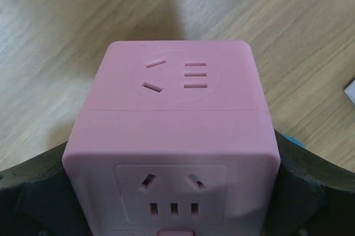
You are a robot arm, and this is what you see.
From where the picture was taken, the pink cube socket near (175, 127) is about 8.6 cm away.
